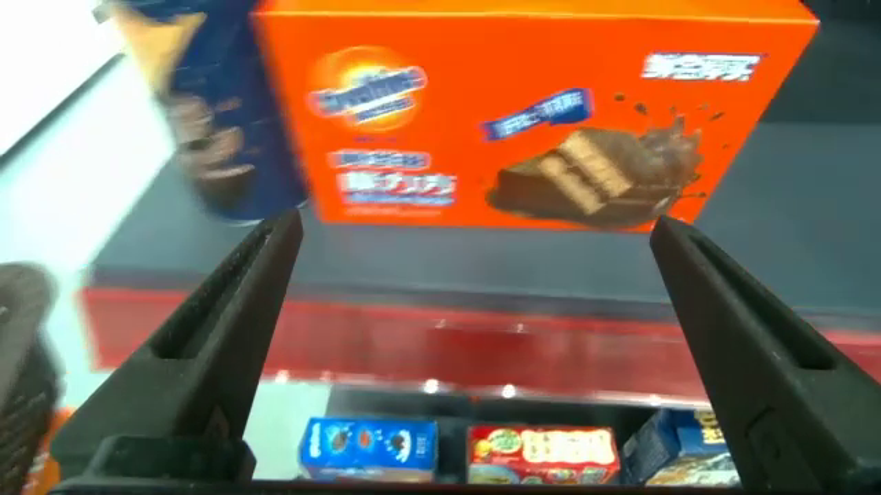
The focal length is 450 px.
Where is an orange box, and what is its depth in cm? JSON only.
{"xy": [533, 114], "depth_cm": 17.2}
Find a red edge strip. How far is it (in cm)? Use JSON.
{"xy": [340, 343], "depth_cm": 20.5}
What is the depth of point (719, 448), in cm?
39.6
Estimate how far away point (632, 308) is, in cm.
19.6
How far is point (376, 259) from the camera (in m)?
0.210
